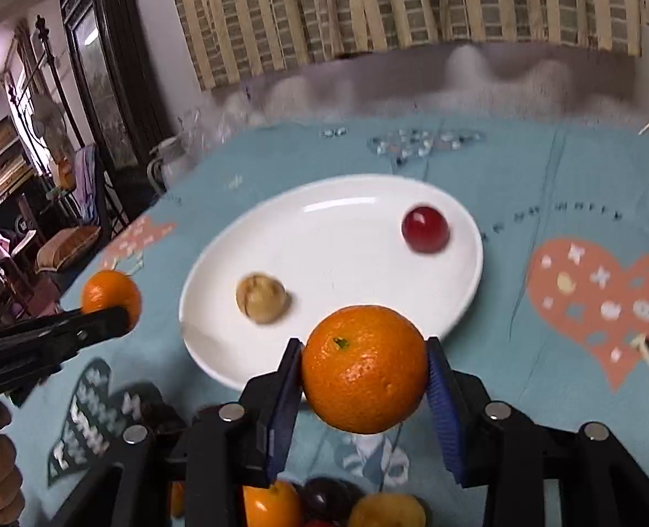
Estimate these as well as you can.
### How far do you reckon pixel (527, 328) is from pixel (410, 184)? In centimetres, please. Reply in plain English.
Around 18.3 cm, point to point.

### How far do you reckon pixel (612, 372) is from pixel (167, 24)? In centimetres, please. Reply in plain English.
Around 172.0 cm, point to point.

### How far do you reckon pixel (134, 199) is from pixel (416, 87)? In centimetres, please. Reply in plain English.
Around 154.8 cm, point to point.

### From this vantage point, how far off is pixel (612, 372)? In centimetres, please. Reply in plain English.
14.5 cm, roughly.

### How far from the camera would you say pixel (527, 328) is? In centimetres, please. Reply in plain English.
It's 19.8 cm away.

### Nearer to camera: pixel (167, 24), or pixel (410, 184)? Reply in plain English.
Pixel (410, 184), it seems.

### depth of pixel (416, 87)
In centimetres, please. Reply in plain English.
Pixel (416, 87) sits about 90.4 cm away.

